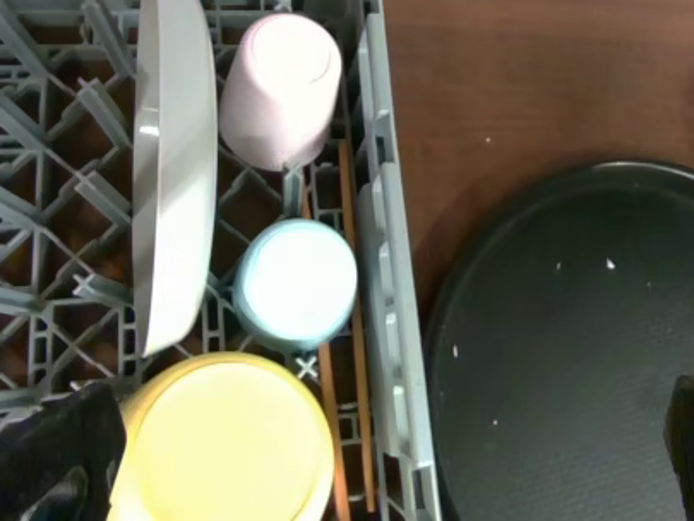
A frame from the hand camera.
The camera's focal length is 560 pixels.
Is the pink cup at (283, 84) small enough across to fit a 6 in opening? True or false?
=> True.
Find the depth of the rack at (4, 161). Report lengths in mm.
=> 357
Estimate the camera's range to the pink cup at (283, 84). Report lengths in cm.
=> 30.4
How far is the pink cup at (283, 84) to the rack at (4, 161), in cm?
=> 20.3
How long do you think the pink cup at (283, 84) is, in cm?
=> 9.9
